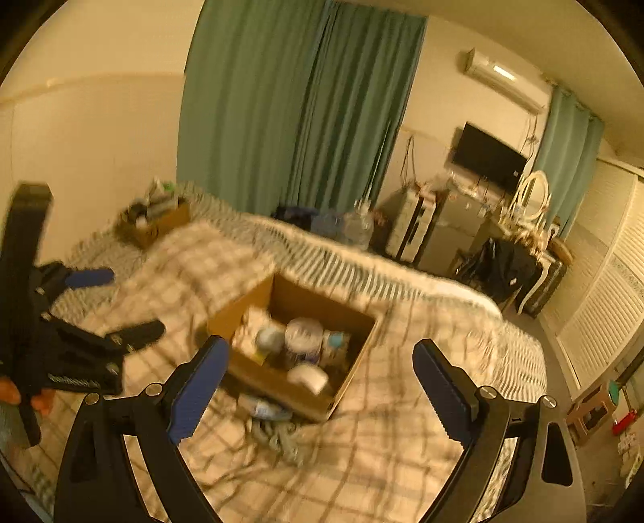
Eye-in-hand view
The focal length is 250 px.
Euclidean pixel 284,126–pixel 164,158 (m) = 1.37
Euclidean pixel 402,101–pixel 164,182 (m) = 2.13
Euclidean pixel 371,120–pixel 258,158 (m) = 1.18
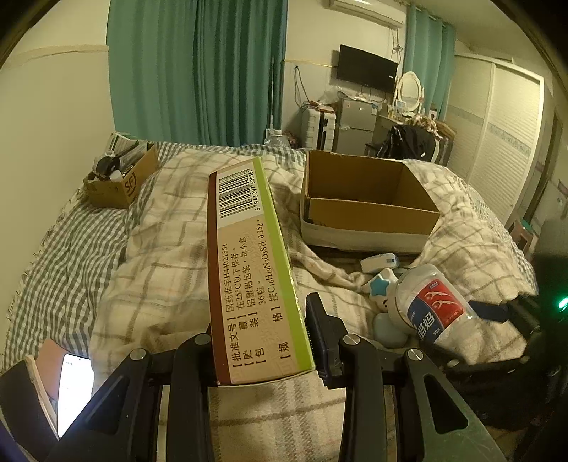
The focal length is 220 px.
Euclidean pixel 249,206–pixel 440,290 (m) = 0.19
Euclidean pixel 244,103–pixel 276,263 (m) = 2.49
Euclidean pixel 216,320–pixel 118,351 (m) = 0.17
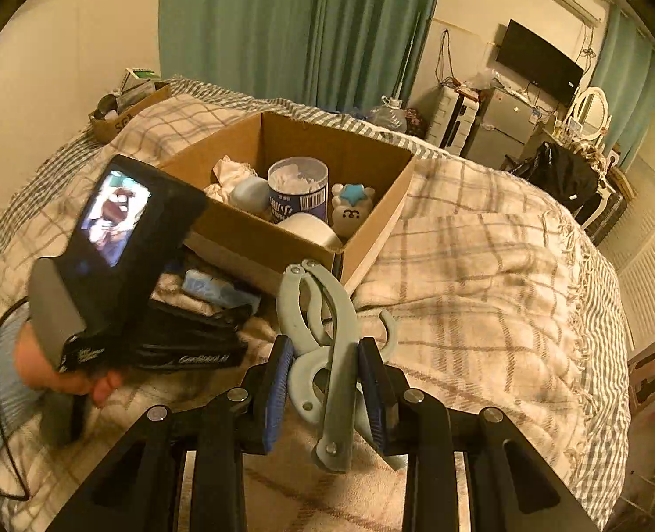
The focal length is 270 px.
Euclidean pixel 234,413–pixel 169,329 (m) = 0.10
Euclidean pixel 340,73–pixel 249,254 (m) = 2.40
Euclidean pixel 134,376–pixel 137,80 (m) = 0.70
